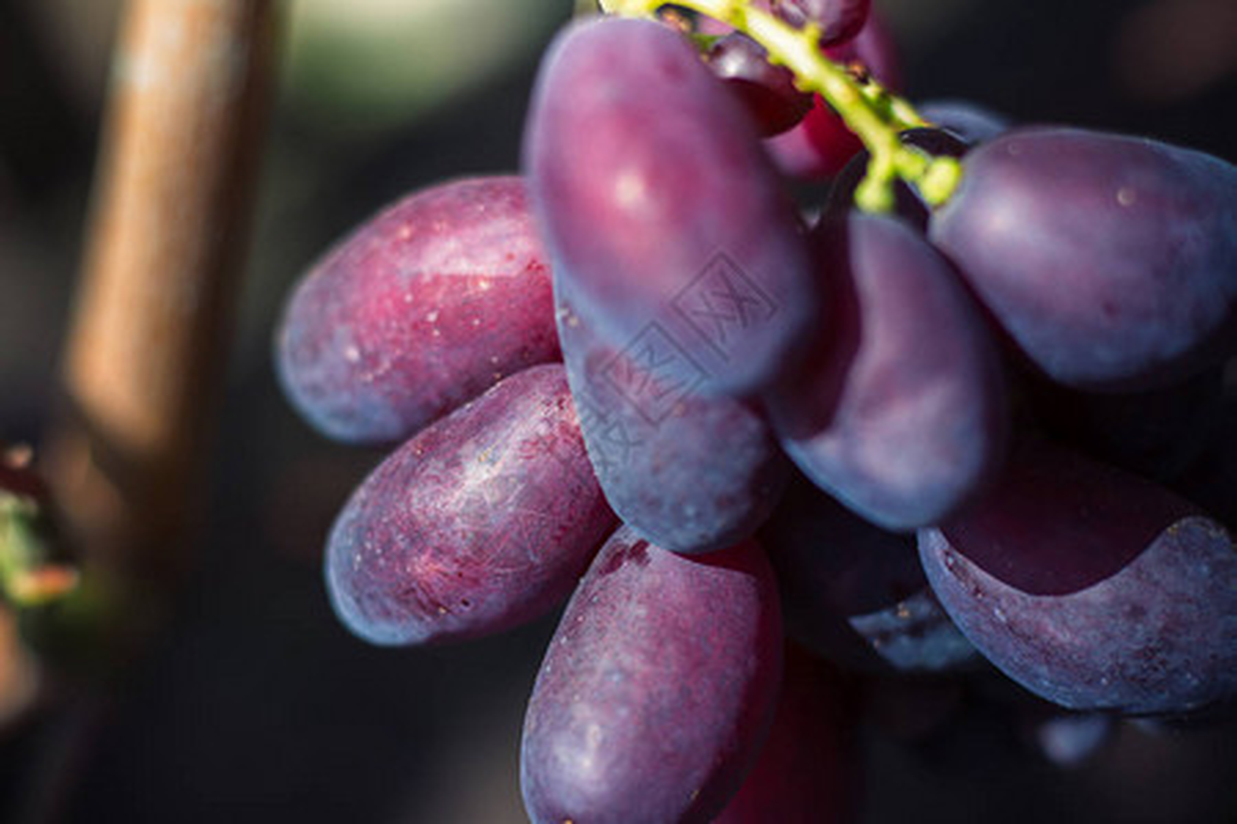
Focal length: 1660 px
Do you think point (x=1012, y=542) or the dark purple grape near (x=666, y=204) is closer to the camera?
The dark purple grape near (x=666, y=204).
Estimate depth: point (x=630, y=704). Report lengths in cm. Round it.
15 cm.
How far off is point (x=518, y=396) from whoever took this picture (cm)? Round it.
16 cm.
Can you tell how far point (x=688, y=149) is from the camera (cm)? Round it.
13 cm.
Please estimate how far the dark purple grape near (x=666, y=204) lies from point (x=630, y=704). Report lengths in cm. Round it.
5 cm.
